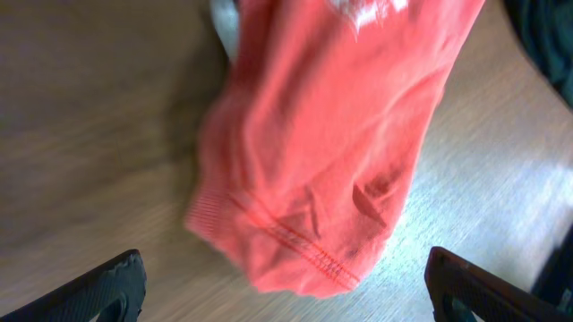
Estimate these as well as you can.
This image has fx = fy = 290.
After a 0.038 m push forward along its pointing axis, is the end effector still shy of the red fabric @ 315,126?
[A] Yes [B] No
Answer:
A
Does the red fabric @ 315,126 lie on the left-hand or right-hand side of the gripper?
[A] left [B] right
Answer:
B
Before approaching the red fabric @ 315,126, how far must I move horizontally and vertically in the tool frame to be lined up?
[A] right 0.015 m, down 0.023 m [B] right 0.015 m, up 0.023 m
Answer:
B
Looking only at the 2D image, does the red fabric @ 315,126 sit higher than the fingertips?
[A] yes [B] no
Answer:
A
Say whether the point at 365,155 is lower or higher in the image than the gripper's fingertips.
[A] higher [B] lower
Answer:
A
